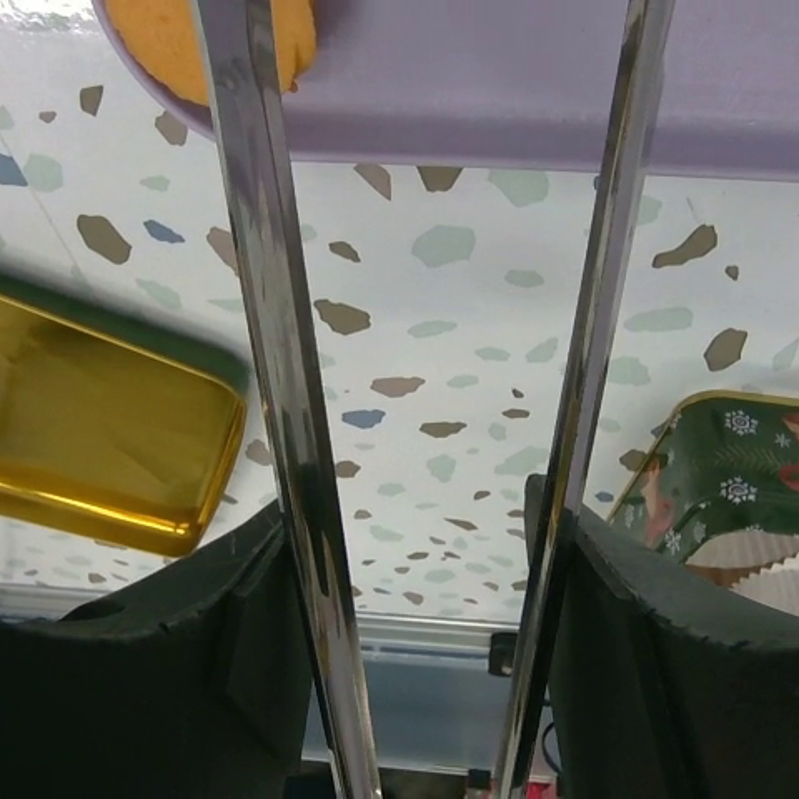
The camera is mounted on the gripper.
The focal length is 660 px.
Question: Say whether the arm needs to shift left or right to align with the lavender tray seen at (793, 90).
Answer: right

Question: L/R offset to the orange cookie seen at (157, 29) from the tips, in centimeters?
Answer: left: 5.5 centimeters

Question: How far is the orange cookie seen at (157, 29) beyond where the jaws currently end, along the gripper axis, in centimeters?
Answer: about 6.1 centimeters

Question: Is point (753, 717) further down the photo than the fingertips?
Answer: yes

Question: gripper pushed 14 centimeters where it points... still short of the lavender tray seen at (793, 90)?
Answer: no

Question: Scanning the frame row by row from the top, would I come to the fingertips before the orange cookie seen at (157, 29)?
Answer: no

